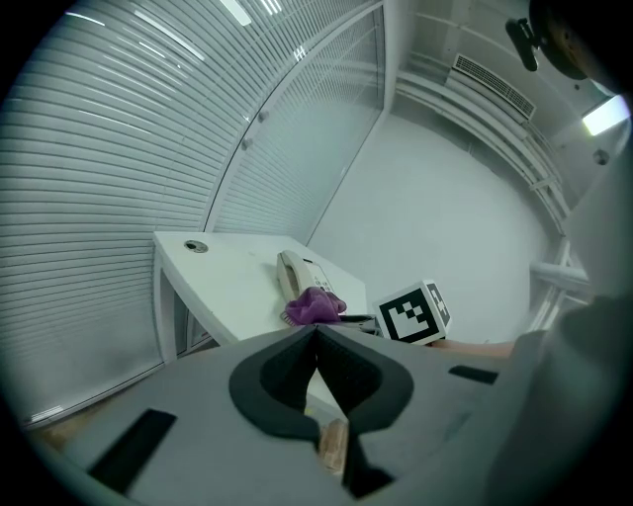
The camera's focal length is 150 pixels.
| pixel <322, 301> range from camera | 9in |
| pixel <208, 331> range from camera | 9in |
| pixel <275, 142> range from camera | 20in |
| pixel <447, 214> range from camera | 49in |
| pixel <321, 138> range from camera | 30in |
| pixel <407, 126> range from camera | 50in |
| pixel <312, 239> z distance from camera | 60in |
